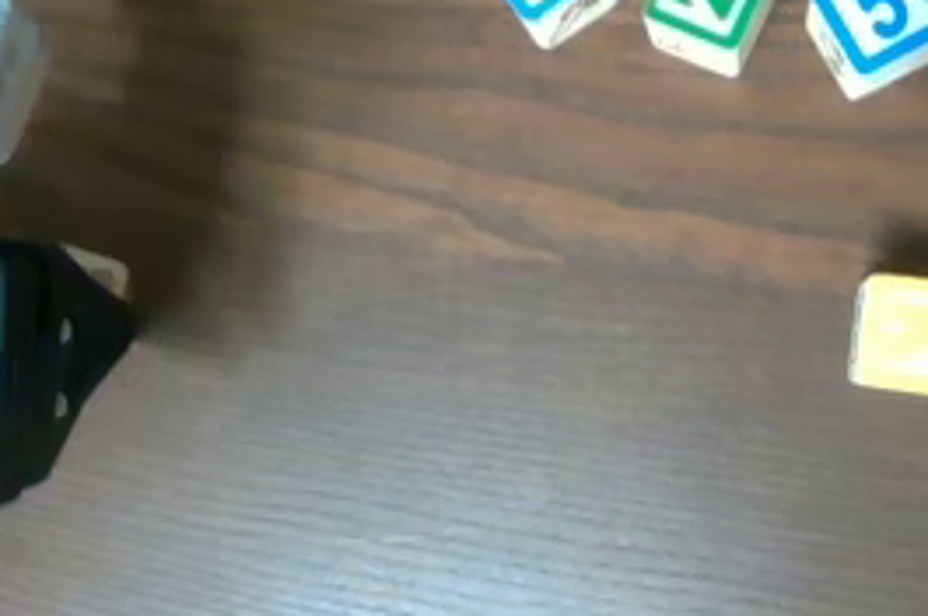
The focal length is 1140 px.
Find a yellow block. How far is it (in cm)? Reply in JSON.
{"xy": [919, 316], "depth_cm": 30.6}
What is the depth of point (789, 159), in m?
0.347
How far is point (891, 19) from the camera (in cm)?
31.7
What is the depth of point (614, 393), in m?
0.348
